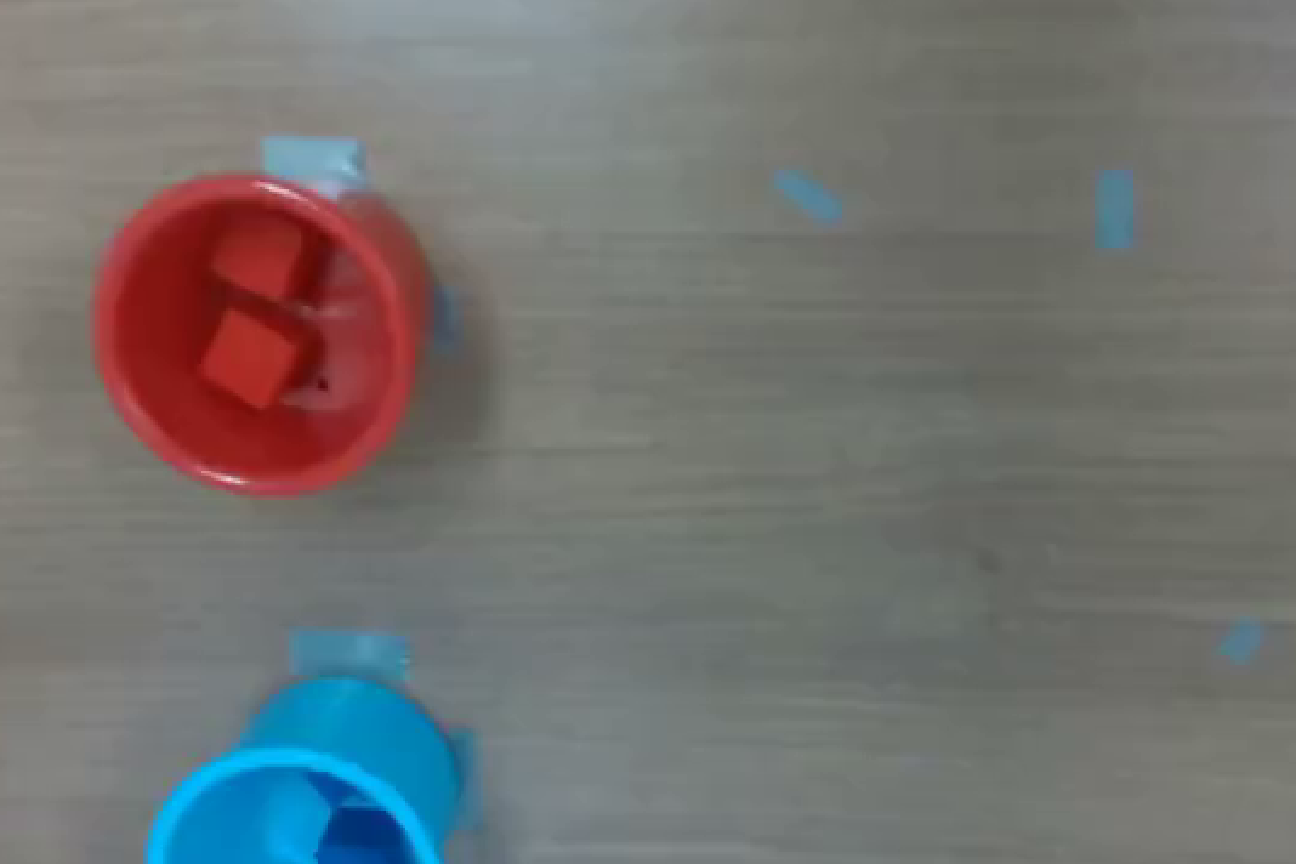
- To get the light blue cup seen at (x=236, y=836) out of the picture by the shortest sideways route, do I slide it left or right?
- Left
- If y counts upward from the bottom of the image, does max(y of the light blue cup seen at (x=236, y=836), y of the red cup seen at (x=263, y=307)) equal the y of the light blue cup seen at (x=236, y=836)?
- No
